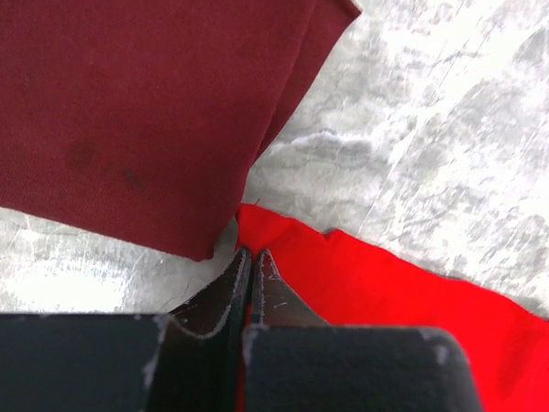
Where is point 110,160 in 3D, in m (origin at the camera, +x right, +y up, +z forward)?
(-0.056, 0.016, 0.121)

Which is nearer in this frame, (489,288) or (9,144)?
(9,144)

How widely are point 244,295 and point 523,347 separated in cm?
21.7

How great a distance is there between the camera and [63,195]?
0.123m

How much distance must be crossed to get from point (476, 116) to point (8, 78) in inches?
8.32

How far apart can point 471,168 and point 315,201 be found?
0.307 ft

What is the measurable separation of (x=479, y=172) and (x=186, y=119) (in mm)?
163

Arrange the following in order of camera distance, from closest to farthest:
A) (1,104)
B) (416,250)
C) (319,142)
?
1. (1,104)
2. (319,142)
3. (416,250)

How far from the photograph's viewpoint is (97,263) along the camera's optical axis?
15.4 centimetres

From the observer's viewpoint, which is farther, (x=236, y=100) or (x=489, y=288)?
(x=489, y=288)

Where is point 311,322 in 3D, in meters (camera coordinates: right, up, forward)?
(0.008, -0.025, 0.076)

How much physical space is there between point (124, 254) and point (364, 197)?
0.388ft

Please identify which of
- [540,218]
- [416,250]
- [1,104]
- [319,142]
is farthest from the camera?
[540,218]

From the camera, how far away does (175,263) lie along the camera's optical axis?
0.534ft

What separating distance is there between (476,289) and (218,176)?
0.545 ft

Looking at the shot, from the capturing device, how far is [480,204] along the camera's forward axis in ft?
0.667

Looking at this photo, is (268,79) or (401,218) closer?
(268,79)

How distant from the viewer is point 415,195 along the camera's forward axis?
191 millimetres

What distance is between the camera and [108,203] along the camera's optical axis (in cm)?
12.6

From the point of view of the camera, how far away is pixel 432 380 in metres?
0.030

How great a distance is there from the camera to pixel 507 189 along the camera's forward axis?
207 millimetres

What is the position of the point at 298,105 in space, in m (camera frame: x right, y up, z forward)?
(0.011, 0.047, 0.168)

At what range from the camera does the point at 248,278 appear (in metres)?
0.106
